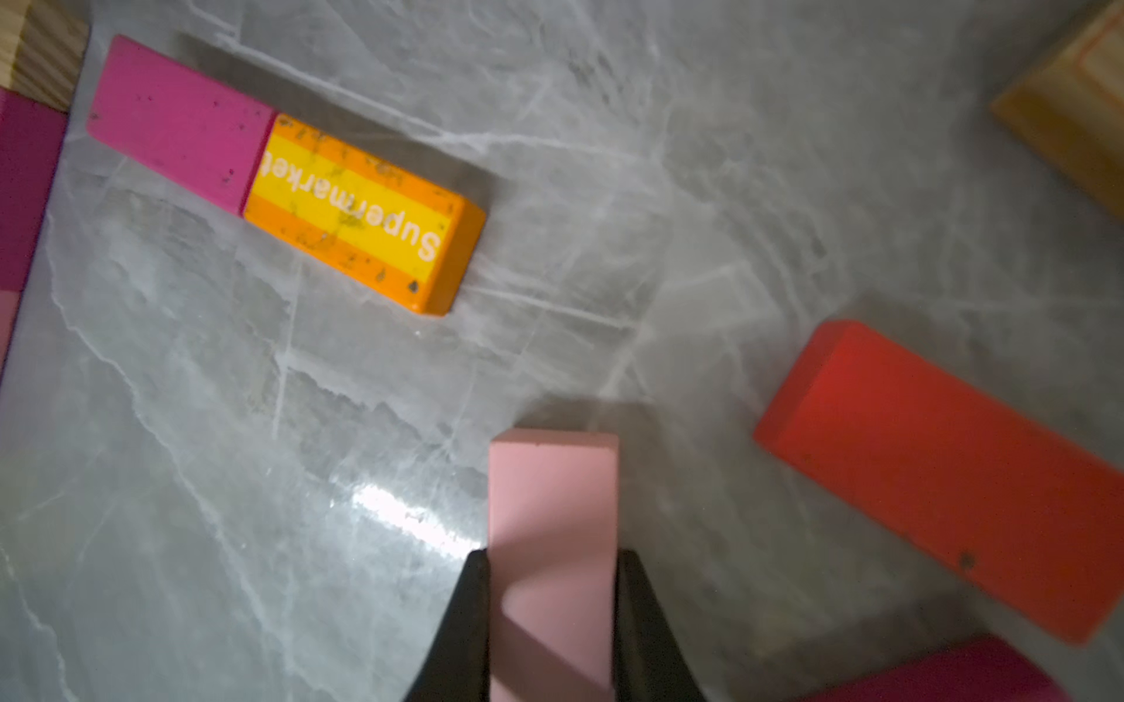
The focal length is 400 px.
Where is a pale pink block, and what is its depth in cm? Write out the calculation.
Pixel: (552, 471)
Opposite edges: (491, 565), (615, 566)
Size in the image = sqrt((615 - 491)^2 + (566 - 565)^2) = 124 px
Physical size: about 2.8 cm
Distance = focal length * physical size / size in the image = 400 * 2.8 / 124 = 9.0 cm
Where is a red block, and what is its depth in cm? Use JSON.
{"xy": [989, 491], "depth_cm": 7.3}
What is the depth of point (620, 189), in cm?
10.0
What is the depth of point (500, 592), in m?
0.089
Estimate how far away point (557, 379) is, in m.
0.103
